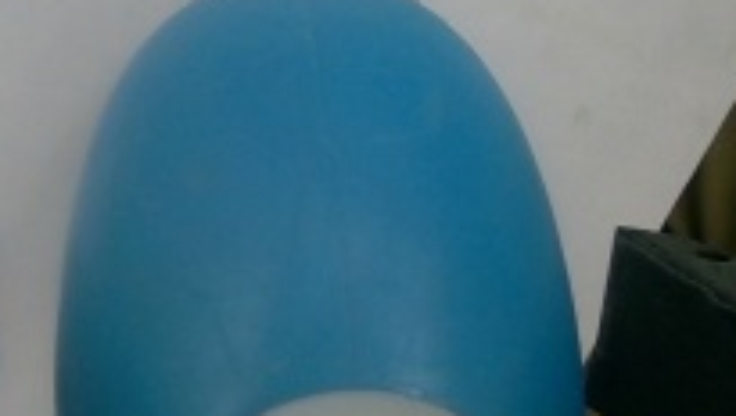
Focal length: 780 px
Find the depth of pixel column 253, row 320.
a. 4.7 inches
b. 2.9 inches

b

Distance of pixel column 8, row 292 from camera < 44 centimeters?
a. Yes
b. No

a

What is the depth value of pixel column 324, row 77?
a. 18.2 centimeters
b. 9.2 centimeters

b

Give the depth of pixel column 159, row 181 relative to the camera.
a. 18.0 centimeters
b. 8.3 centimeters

b

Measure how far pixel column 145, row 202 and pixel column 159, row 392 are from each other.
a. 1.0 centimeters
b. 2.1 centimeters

b

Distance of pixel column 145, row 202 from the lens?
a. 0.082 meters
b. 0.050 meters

a

